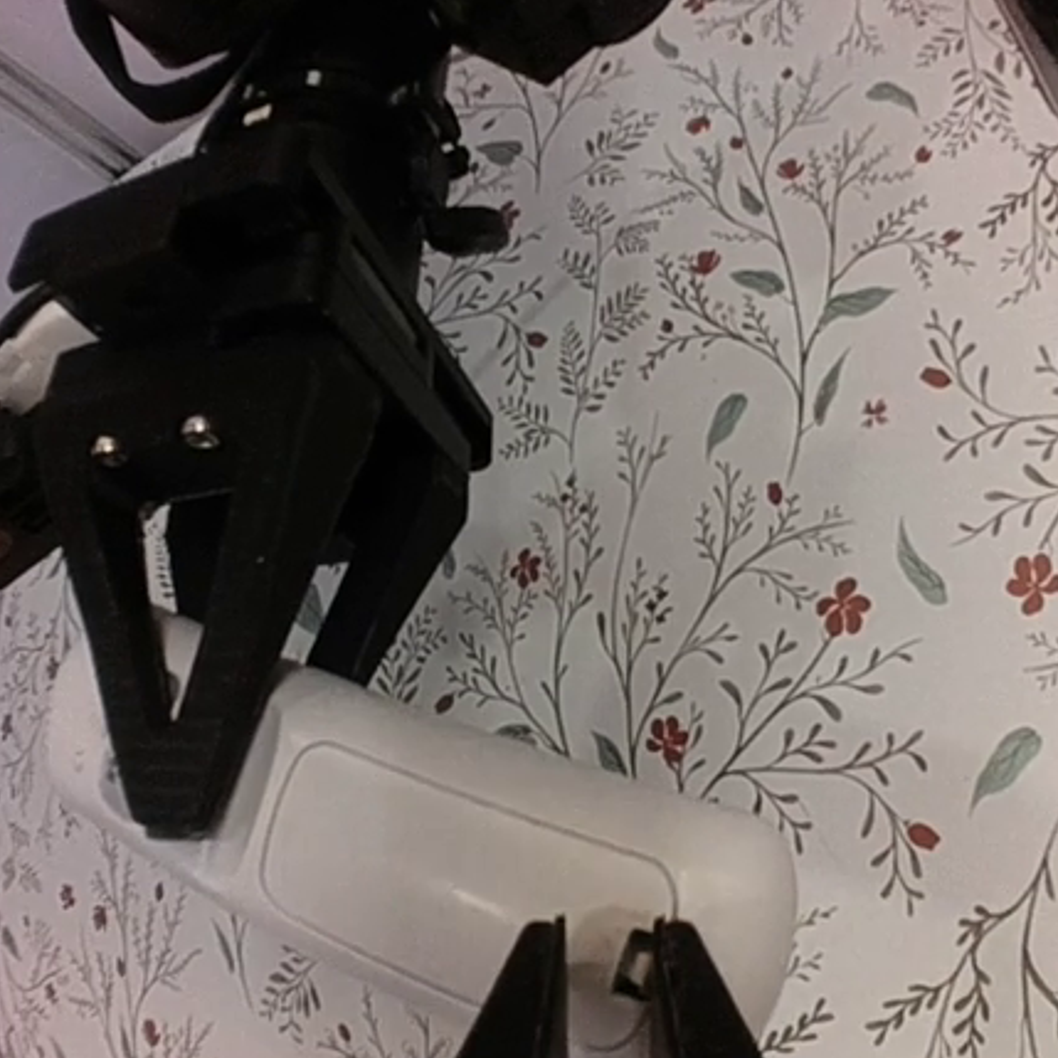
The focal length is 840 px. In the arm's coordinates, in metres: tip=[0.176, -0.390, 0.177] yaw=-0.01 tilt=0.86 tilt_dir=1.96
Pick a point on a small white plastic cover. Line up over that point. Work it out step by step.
Small white plastic cover: at (398, 844)
Going straight down, the gripper lands at: (626, 955)
Offset right in the image ≈ -0.032 m
Offset up in the image ≈ 0.014 m
Image right, in the arm's axes = (cos(yaw), sin(yaw)) = (cos(-0.01), sin(-0.01)) = (1.000, -0.010)
Image up, in the arm's axes = (-sin(yaw), cos(yaw)) = (0.010, 1.000)
Move = offset right × image right + offset up × image up = -0.032 × (1.000, -0.010) + 0.014 × (0.010, 1.000) = (-0.032, 0.014) m
Goal = tip + move = (0.176, -0.390) + (-0.032, 0.014) = (0.144, -0.376) m
Distance to move = √((-0.032)² + 0.014²) = 0.035 m
Already lined up (within 0.02 m)? 0.035 ≥ 0.02, so no
